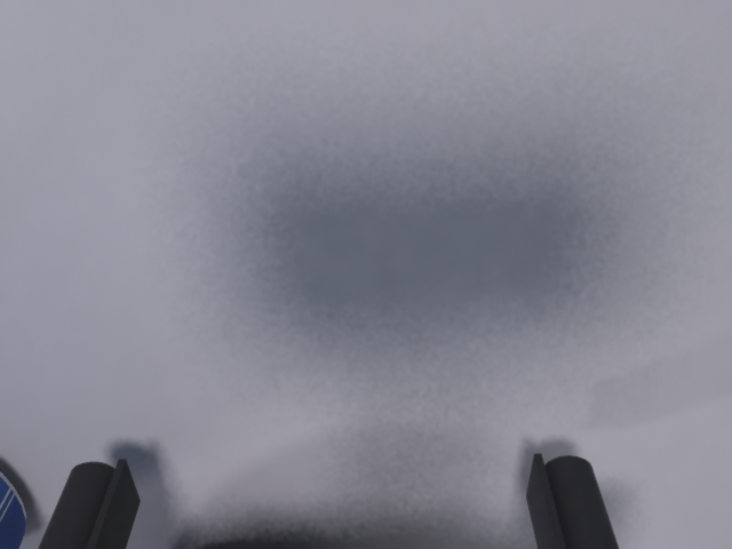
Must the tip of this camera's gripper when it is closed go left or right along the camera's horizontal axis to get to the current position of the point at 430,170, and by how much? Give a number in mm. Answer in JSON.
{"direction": "right", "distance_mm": 19}

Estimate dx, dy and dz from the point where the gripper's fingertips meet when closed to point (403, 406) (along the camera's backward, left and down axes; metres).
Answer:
(-0.005, -0.016, -0.014)

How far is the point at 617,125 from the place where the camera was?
0.114 meters

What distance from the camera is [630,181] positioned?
0.120m

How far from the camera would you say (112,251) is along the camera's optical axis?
0.131 m

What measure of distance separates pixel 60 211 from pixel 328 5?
6.3 centimetres

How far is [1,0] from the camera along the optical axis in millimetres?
105

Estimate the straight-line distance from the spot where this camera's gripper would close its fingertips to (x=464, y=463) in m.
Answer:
0.036

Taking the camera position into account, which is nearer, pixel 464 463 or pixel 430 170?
pixel 430 170

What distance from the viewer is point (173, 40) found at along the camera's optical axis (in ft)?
0.352

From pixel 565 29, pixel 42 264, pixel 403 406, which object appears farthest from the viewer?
pixel 403 406

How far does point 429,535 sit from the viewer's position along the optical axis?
183mm

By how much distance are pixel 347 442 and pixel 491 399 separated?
3.6cm

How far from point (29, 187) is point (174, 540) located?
4.32 inches

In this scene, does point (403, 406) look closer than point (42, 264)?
No

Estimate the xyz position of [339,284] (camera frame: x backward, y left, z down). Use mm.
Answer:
(-135, 5, 2)

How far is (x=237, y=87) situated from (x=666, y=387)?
0.358ft

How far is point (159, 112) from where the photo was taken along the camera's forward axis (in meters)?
0.115

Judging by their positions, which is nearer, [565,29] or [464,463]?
[565,29]

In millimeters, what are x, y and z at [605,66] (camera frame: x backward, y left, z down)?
(-108, -38, -33)

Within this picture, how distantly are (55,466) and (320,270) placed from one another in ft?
0.301

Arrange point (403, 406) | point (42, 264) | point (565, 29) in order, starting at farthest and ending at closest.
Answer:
point (403, 406)
point (42, 264)
point (565, 29)

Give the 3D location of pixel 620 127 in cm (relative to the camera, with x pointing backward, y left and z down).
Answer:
(-11.4, -4.3, -2.5)

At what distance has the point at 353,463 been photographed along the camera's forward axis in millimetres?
166

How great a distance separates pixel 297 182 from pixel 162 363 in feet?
0.180

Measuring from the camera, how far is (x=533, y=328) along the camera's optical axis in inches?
5.51
